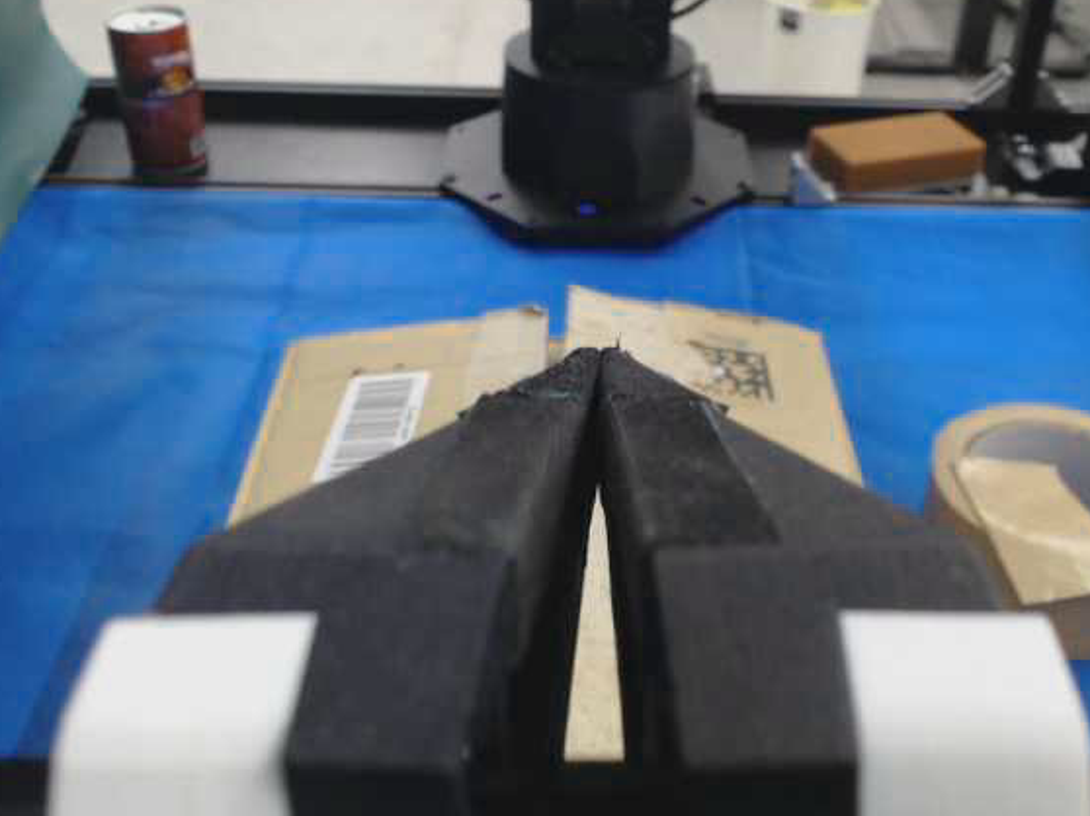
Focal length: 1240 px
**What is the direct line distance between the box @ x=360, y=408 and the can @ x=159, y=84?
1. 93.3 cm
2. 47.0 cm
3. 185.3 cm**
2

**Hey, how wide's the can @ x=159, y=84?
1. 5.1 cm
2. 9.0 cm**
1

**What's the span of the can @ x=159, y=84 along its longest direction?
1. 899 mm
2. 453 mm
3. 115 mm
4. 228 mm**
3

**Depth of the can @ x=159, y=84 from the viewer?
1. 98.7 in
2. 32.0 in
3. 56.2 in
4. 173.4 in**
2

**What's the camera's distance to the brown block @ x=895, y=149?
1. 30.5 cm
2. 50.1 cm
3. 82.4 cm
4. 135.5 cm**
3

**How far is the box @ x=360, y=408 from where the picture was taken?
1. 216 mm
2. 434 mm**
2

